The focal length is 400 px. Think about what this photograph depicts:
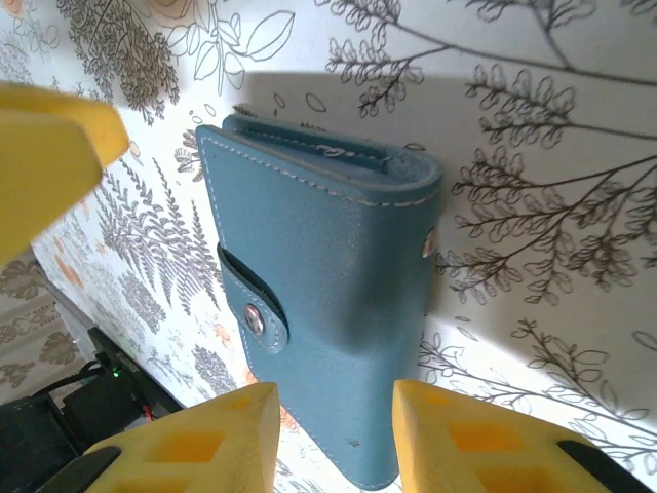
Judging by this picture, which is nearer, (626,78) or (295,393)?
(626,78)

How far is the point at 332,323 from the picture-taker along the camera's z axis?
0.314 ft

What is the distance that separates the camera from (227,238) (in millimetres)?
122

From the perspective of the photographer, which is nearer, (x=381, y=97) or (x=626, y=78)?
(x=626, y=78)

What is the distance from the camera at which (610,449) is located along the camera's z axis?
8.9cm

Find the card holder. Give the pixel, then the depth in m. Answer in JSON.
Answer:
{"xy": [329, 258], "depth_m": 0.087}

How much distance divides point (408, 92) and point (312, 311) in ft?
0.18

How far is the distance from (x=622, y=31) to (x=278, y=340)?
102 millimetres

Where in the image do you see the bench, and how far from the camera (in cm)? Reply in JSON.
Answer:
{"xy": [534, 307], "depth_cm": 8.6}

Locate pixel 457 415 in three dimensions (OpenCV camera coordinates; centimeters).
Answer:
(2.3, 3.1, 7.2)

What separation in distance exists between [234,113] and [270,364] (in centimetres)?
8.1

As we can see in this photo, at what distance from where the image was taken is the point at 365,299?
8.5 centimetres

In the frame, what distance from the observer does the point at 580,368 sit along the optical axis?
8.5 centimetres

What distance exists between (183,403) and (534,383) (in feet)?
1.09

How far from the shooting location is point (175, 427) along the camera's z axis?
70 millimetres

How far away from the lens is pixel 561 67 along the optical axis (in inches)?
2.50

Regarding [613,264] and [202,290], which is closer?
[613,264]

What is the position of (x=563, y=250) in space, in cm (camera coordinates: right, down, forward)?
(4.5, 0.1, 7.6)

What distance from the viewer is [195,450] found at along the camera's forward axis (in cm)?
7.1
